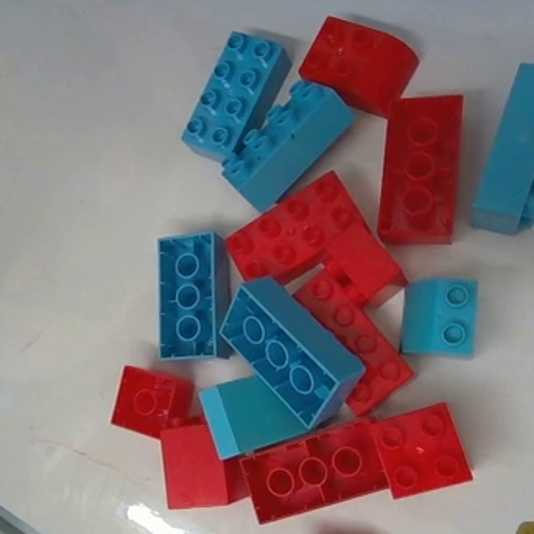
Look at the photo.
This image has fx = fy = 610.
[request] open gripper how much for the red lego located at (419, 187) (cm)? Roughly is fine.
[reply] 3 centimeters
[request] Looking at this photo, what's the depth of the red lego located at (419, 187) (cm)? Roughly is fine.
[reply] 27 centimeters
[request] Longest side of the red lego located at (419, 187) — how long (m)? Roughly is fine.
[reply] 0.07 meters
